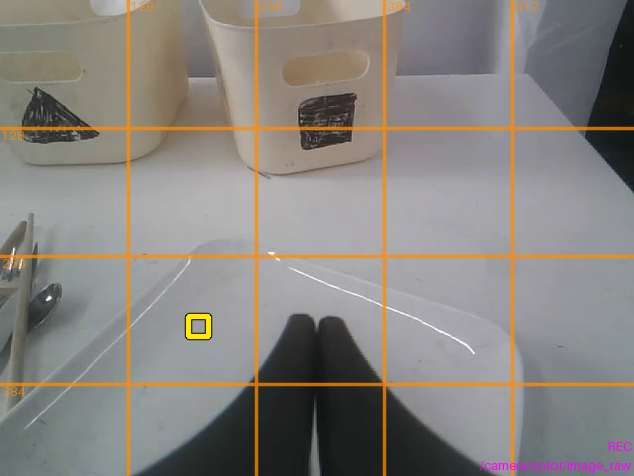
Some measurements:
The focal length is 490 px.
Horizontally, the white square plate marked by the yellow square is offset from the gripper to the left.
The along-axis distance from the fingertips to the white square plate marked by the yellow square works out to 19.9 centimetres.
